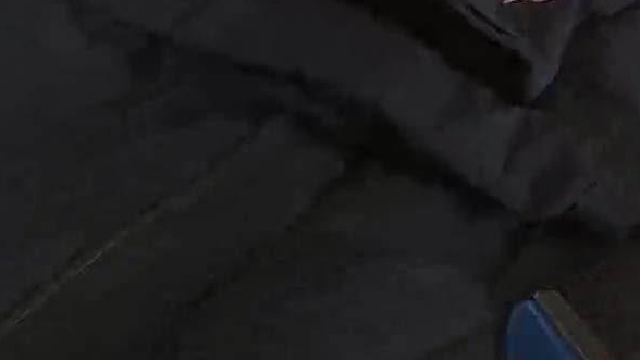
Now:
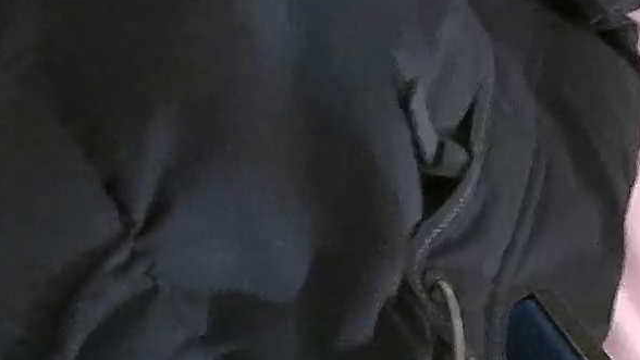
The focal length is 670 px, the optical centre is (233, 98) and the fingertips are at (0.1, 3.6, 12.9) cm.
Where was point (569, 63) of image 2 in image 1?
[607, 282]
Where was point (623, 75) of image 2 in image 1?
out of view
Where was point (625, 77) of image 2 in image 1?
out of view
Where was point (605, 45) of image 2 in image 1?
[638, 242]
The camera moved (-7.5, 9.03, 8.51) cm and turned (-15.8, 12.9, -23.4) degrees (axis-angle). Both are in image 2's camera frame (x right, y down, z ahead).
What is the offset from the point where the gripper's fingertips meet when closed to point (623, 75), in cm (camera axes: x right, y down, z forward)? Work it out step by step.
In image 1: out of view, so can't triangulate
Depth by eye ~ 28.6 cm
Right of the camera ~ 19.0 cm
Down from the camera ~ -1.1 cm
From the fingertips = (right, down, depth) - fingertips = (19.0, -1.1, 28.6) - (0.1, 3.6, 12.9) = (18.9, -4.7, 15.7) cm
Is that point where the fingertips would close? no
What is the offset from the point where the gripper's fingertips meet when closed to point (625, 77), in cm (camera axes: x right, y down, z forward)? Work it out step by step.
In image 1: out of view, so can't triangulate
Depth by eye ~ 28.5 cm
Right of the camera ~ 19.0 cm
Down from the camera ~ -1.0 cm
From the fingertips = (right, down, depth) - fingertips = (19.0, -1.0, 28.5) - (0.1, 3.6, 12.9) = (18.9, -4.6, 15.6) cm
Is that point where the fingertips would close? no
